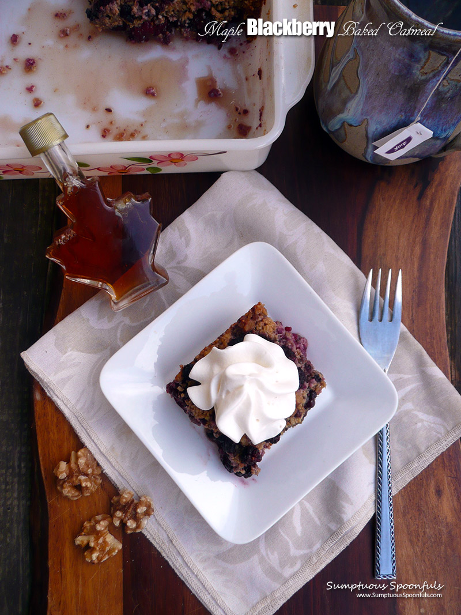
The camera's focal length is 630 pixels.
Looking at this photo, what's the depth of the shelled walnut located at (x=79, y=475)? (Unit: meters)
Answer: 0.375 m.
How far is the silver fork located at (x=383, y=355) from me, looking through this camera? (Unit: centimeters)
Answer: 38.9 cm.
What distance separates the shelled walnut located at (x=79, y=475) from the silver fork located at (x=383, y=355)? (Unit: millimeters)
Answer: 199 mm.
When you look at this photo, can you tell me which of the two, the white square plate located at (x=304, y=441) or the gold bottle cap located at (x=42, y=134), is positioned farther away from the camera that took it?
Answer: The white square plate.
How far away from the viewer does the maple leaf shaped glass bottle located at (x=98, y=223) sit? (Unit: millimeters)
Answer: 370 mm.
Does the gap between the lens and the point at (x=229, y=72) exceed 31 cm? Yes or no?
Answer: Yes.
